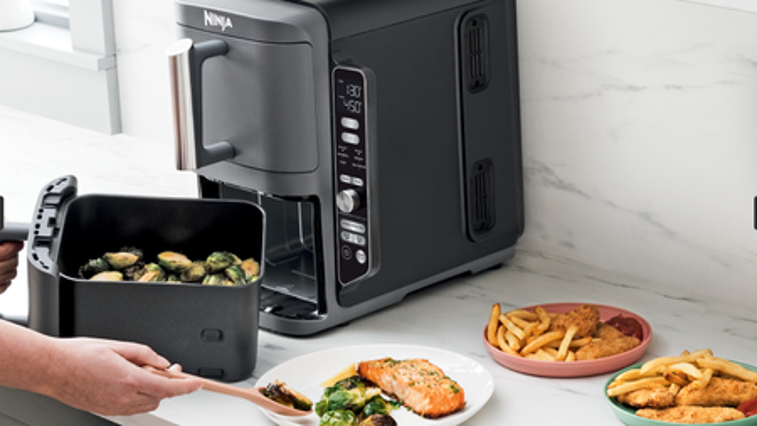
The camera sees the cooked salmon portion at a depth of 1.83 m.
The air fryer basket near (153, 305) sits 1.86 m from the camera.
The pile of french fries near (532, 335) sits 1.97 m from the camera.
